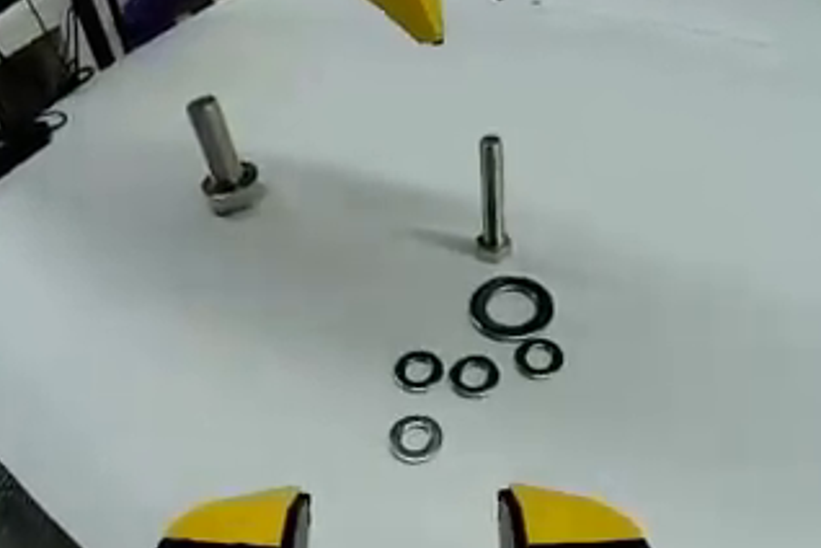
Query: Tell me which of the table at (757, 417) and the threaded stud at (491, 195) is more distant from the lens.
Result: The threaded stud
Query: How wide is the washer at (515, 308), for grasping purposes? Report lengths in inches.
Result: About 1.5 in
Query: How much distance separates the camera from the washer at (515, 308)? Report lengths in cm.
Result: About 22.8 cm
